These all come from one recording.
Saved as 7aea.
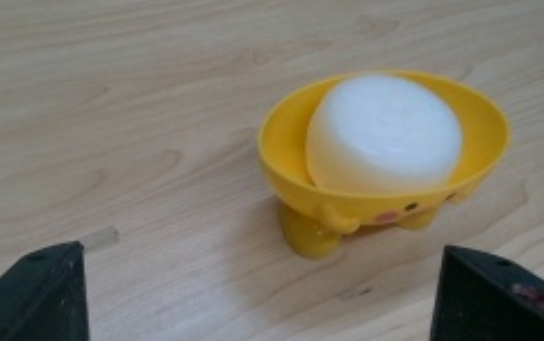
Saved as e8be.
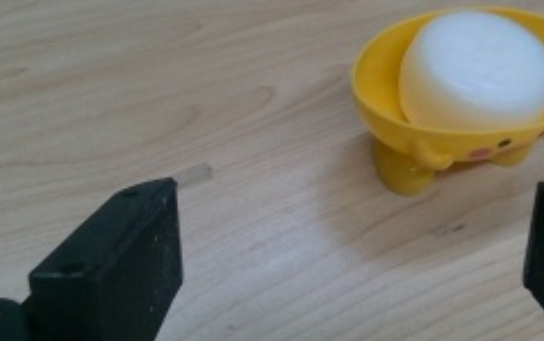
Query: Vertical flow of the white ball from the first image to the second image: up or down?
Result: Up
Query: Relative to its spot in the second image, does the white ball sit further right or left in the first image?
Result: Left
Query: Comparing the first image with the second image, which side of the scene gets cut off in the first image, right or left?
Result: Left
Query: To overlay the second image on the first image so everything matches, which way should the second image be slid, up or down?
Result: Down
